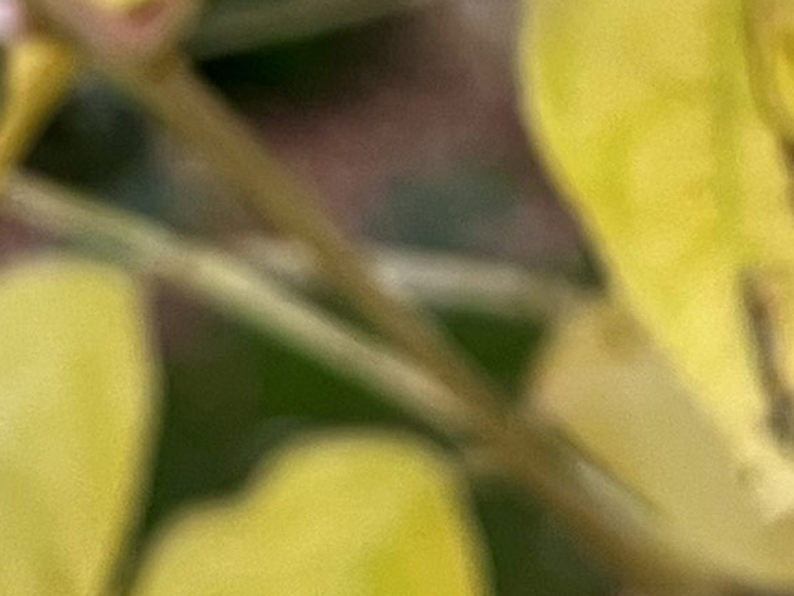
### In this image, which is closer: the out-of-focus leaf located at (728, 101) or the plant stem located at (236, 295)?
The nearer one is the out-of-focus leaf.

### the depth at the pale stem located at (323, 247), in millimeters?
That's 152 mm.

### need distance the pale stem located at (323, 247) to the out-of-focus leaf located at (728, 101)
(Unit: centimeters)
Just about 2.8 cm.

